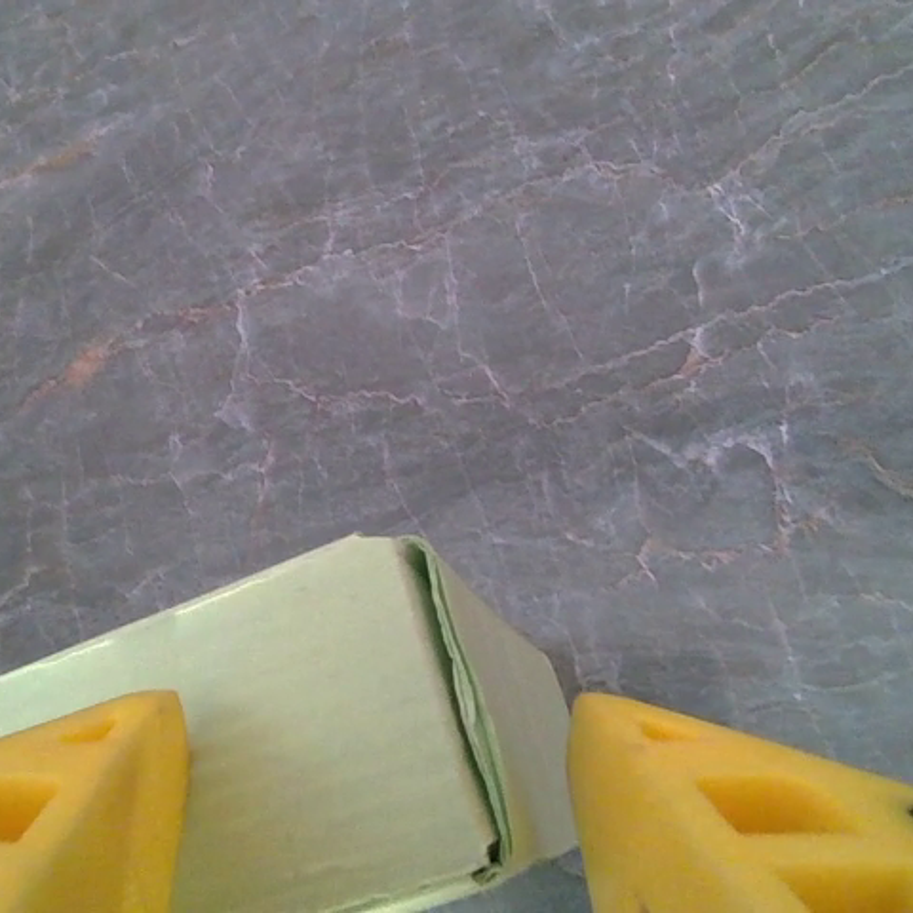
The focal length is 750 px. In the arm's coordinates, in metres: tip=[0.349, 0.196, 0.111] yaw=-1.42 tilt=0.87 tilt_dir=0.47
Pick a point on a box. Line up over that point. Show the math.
Box: at (312, 742)
Spot straight below the gripper: (379, 730)
Offset right in the picture: about -0.005 m
Offset up in the picture: about -0.002 m
Picture right, in the arm's axes = (cos(yaw), sin(yaw)) = (cos(-1.42), sin(-1.42)) = (0.150, -0.989)
Picture up, in the arm's axes = (-sin(yaw), cos(yaw)) = (0.989, 0.150)
Move = offset right * picture right + offset up * picture up = -0.005 * (0.150, -0.989) + (-0.002) * (0.989, 0.150) = (-0.003, 0.005) m
New position = tip + move = (0.349, 0.196) + (-0.003, 0.005) = (0.346, 0.201) m
Distance to move = sqrt((-0.003)^2 + 0.005^2) = 0.006 m
Lined up already (within 0.02 m)? 0.006 < 0.02, so yes
